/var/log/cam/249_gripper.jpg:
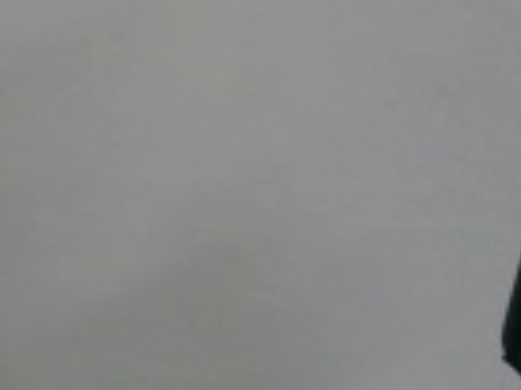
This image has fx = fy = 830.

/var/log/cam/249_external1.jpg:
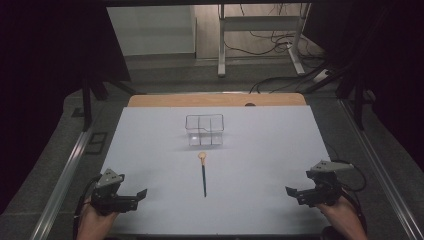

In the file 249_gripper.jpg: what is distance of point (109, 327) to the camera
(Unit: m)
0.168 meters

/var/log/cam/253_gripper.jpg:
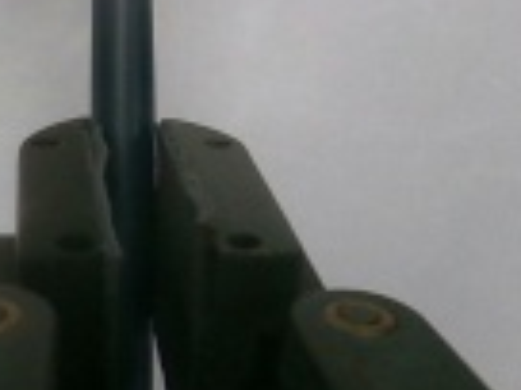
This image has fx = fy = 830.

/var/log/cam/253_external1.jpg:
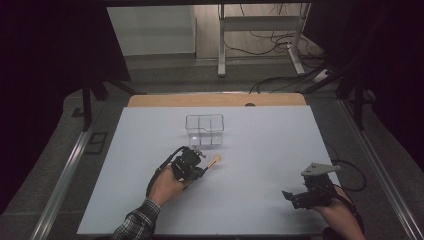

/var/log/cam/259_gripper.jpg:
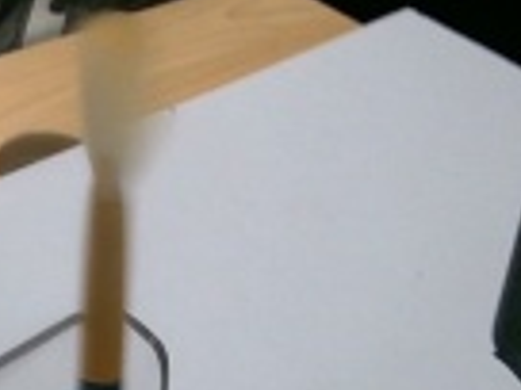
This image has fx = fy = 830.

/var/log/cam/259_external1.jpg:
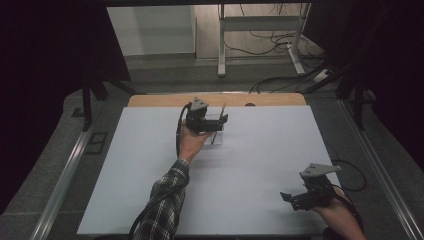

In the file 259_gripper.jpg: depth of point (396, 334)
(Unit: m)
0.299 meters

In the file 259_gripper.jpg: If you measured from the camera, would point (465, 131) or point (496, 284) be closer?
Point (496, 284)

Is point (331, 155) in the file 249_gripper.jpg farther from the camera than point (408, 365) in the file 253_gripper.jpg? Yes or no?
Yes

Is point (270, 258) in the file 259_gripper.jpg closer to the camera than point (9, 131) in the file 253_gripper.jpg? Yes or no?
No

